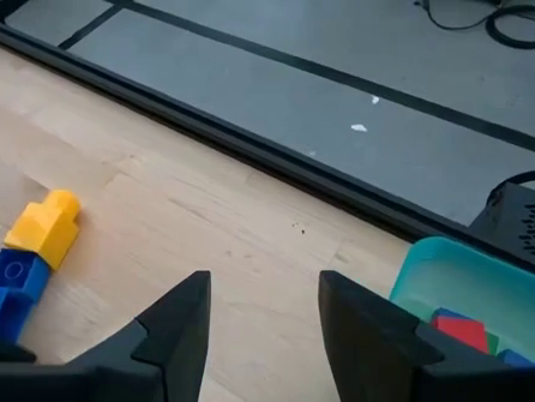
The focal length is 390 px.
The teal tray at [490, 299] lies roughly twenty centimetres from the fingertips.
